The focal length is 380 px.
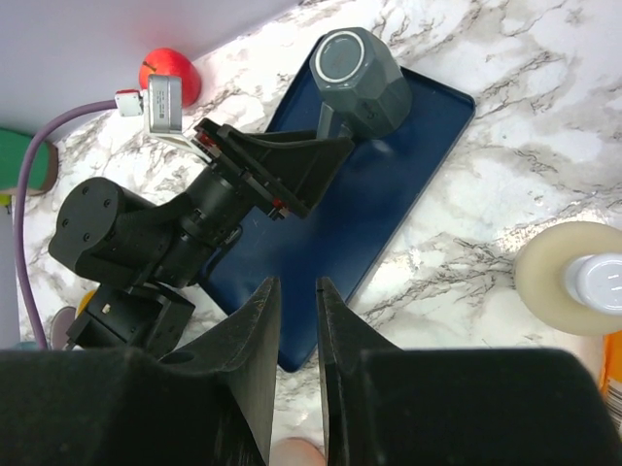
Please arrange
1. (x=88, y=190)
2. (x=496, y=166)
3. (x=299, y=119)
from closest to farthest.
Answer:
(x=88, y=190) < (x=496, y=166) < (x=299, y=119)

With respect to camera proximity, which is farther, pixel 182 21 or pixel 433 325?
pixel 182 21

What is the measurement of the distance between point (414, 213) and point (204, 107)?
34.5 cm

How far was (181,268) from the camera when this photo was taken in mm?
315

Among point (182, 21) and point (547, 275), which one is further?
point (182, 21)

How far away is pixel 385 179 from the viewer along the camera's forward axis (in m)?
0.43

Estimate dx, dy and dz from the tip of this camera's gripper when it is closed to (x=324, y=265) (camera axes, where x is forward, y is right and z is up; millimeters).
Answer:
(304, 18, -16)

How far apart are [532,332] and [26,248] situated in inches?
33.74

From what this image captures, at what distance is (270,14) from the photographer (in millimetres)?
510

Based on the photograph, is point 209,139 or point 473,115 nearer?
point 209,139

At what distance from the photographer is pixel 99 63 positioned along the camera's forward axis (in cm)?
54.8

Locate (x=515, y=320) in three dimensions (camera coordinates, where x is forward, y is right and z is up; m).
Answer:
(0.363, 0.194, -0.082)

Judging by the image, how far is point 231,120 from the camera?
1.743 feet

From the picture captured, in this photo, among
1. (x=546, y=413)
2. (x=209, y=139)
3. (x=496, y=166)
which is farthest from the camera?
(x=496, y=166)

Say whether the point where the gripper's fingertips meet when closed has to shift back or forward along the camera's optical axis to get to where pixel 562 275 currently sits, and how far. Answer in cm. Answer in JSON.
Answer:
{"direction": "forward", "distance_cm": 8.7}

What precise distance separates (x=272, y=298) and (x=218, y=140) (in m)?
0.21

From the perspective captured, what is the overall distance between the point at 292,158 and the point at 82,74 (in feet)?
1.47

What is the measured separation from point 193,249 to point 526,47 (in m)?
0.37

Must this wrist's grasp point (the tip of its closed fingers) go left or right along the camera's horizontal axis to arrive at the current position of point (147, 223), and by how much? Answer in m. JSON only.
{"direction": "left", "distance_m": 0.114}

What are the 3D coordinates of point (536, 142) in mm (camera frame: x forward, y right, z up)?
(364, 215, 90)

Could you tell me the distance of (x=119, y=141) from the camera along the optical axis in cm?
63.5

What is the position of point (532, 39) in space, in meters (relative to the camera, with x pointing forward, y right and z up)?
(0.372, 0.216, 0.193)

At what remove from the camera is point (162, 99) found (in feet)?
0.93

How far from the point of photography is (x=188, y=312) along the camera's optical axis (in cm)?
33.7

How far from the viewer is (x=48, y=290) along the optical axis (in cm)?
69.6

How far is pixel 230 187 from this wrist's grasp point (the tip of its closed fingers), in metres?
0.17
